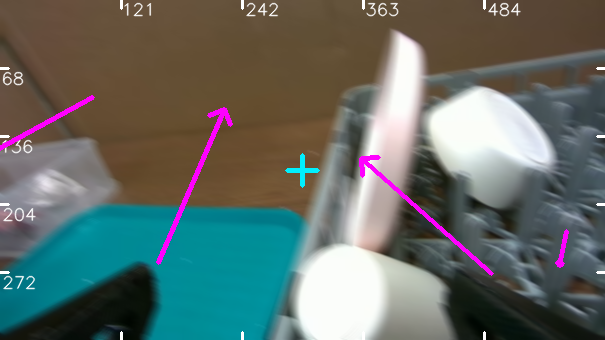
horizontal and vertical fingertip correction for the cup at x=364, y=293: Right by 0.032m, then down by 0.048m
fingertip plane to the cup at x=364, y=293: 0.040m
